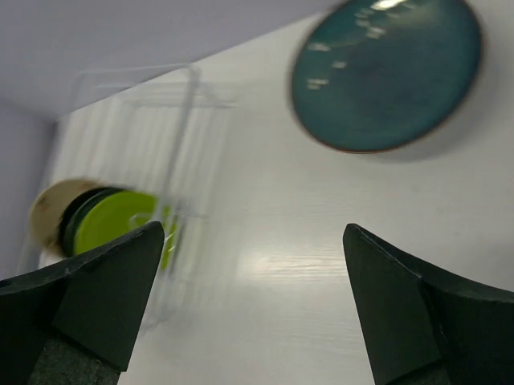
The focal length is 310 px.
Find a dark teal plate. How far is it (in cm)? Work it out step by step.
Location: (385, 72)
Edges: (291, 76), (476, 76)
Size in the image = 476 - 291 = 185 px
True size ≈ 20.9 cm
Depth = focal length · true size / size in the image = 310 · 20.9 / 185 = 35.0 cm
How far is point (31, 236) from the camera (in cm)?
50.9
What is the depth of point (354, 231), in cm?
13.3
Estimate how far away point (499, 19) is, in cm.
35.5
